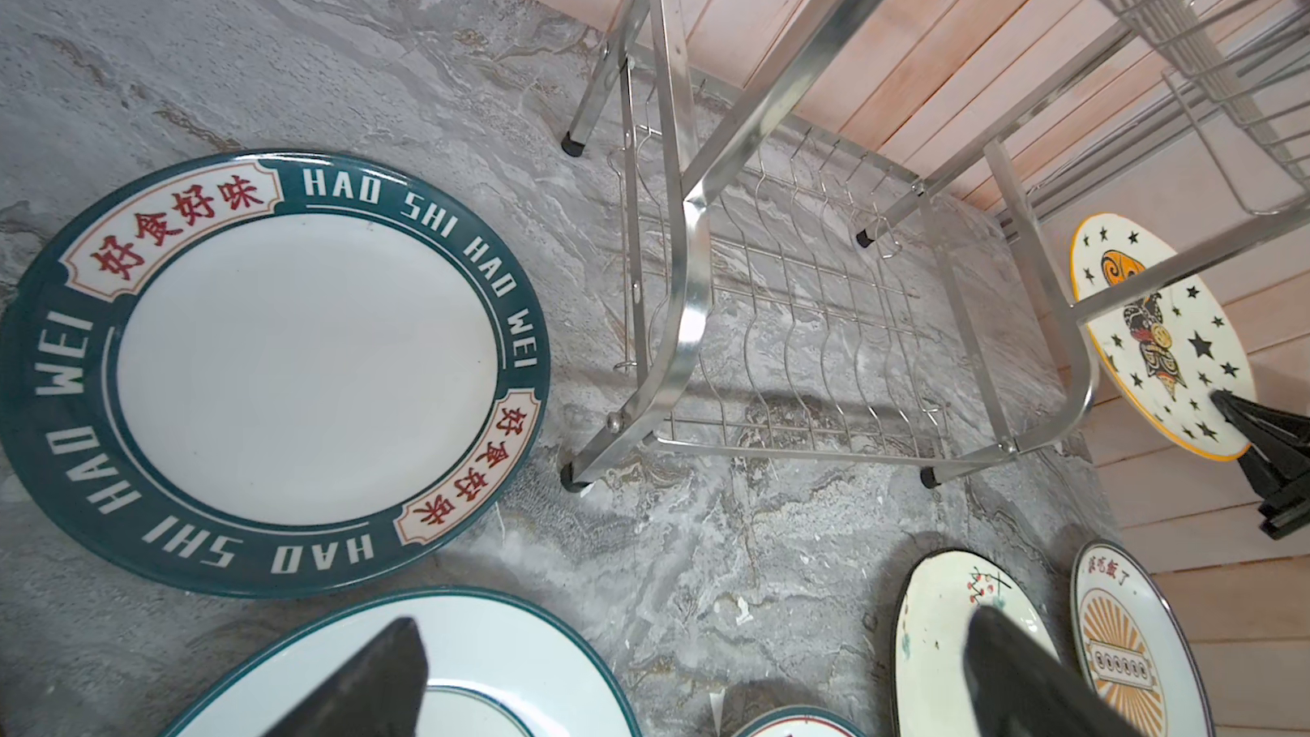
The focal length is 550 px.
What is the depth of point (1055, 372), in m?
0.66
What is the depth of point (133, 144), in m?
0.26
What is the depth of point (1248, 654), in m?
0.54
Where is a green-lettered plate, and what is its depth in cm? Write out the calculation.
Pixel: (268, 369)
Opposite edges: (270, 152), (270, 597)
Apparent span = 597 - 152 = 445 px
Physical span ≈ 19.0 cm
Depth = focal length * physical span / apparent span = 550 * 19.0 / 445 = 23.5 cm
